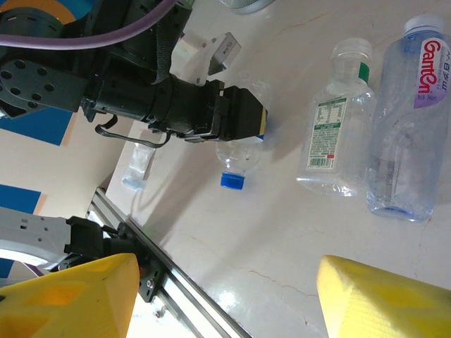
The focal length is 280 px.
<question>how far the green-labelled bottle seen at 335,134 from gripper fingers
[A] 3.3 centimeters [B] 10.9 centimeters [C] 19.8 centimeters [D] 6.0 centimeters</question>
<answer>[C]</answer>
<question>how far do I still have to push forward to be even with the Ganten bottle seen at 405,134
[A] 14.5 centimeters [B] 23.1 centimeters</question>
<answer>[A]</answer>
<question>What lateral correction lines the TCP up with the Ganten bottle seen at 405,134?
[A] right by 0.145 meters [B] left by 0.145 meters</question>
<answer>[A]</answer>
